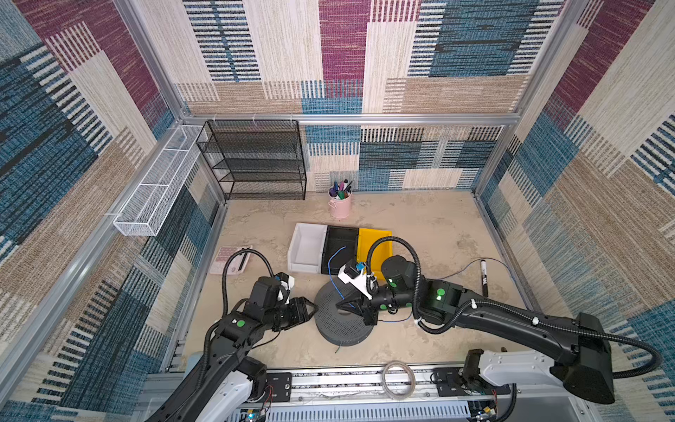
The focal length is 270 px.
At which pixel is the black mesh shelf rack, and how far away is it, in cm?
(252, 159), 112.8 cm
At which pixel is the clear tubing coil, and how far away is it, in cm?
(394, 396), 71.0 cm
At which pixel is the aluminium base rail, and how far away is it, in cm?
(410, 395), 72.4 cm
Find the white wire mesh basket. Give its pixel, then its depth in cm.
(144, 213), 71.2 cm
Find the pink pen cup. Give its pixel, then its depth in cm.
(341, 209), 110.4 cm
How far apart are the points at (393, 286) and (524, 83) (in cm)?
87.6
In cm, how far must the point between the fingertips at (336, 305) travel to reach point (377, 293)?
12.2
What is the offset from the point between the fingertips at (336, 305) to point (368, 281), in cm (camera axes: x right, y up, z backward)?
7.1, 7.8, 7.5
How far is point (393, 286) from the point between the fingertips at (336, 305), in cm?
18.1
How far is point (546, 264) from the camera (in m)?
0.879
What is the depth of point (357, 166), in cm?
117.6
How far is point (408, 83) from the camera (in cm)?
90.5
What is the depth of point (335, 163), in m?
1.160
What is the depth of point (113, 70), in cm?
68.1
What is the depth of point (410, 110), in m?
0.987
